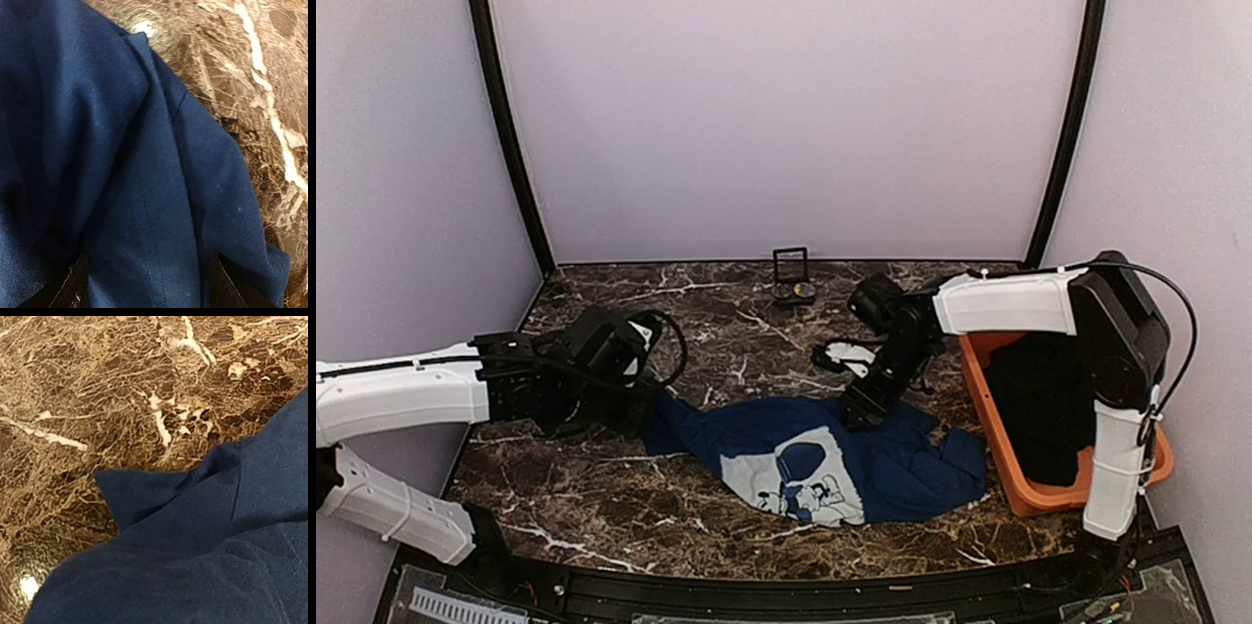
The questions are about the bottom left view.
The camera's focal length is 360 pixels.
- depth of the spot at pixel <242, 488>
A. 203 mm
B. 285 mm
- A
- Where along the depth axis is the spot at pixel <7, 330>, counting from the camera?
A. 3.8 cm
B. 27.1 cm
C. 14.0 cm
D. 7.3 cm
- B
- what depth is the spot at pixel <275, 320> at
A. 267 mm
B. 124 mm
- A
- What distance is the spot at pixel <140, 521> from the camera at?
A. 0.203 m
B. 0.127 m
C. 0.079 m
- A
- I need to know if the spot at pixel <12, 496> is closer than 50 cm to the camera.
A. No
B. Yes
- B
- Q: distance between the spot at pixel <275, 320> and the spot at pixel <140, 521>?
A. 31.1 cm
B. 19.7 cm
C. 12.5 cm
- B
